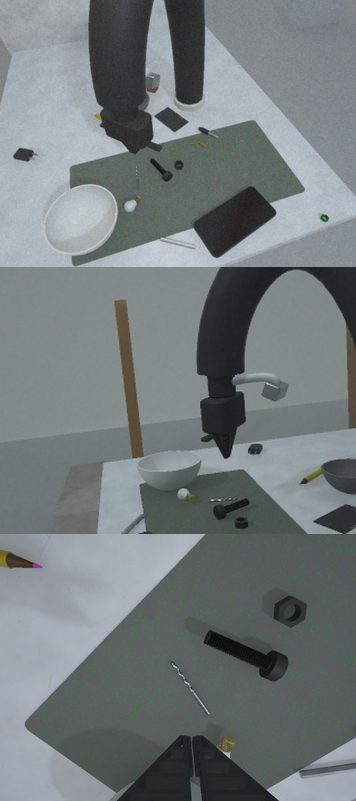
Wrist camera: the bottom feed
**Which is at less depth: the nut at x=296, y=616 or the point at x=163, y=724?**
the nut at x=296, y=616

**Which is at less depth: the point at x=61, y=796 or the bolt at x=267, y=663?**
the bolt at x=267, y=663

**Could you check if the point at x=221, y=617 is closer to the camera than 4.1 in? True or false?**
false

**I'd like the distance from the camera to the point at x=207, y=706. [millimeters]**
215 mm

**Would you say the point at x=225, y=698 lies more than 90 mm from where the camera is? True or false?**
true

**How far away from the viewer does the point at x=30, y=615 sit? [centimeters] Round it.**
19 cm

